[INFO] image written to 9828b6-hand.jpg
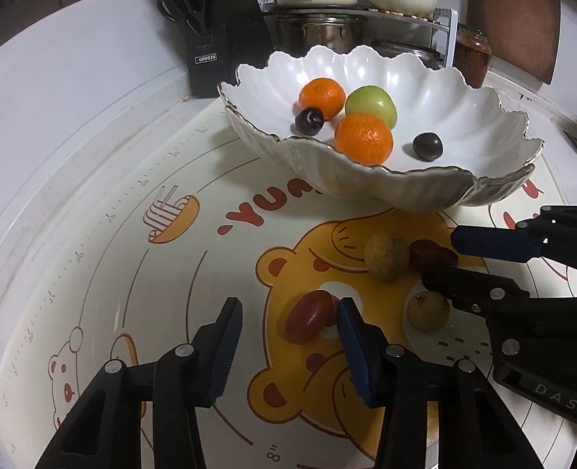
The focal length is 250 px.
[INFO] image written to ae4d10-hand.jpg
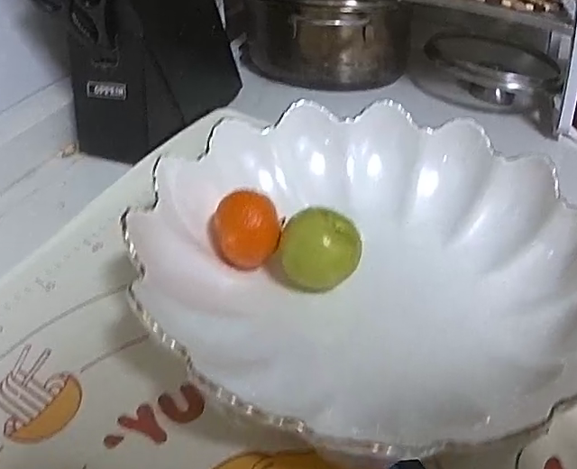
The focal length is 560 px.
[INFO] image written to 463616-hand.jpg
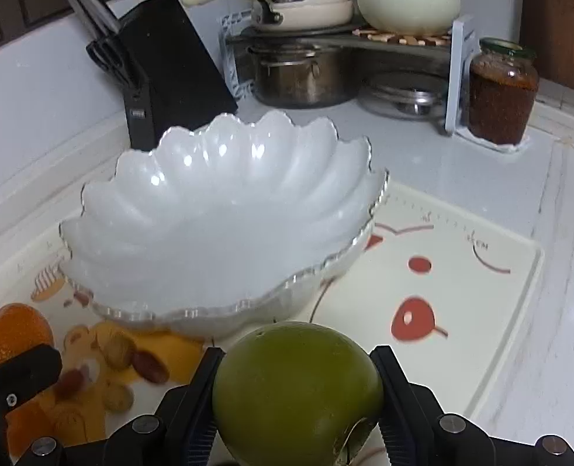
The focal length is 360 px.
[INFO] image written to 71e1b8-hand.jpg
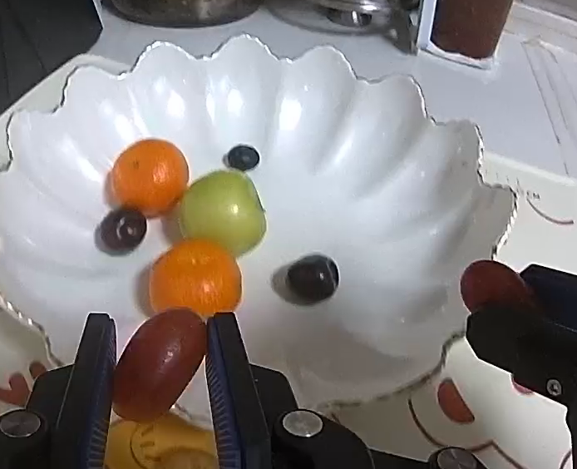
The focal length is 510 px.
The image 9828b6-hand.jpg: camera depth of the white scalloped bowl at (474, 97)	195mm
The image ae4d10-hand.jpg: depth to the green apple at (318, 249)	315mm
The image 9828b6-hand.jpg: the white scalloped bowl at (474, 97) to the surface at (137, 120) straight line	455mm
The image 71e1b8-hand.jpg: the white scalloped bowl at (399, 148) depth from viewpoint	338mm
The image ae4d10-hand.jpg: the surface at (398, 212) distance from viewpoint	400mm
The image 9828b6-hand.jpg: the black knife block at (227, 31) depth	261mm
